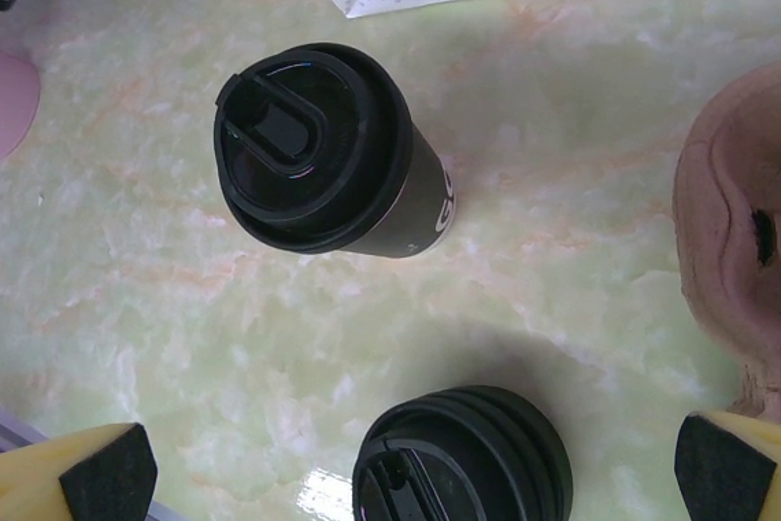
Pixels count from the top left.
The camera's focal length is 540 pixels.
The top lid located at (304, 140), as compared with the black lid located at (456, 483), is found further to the left in the image.
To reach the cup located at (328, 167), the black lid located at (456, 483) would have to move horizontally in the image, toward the left.
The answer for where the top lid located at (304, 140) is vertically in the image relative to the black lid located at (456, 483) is up.
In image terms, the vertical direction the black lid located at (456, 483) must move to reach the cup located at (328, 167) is up.
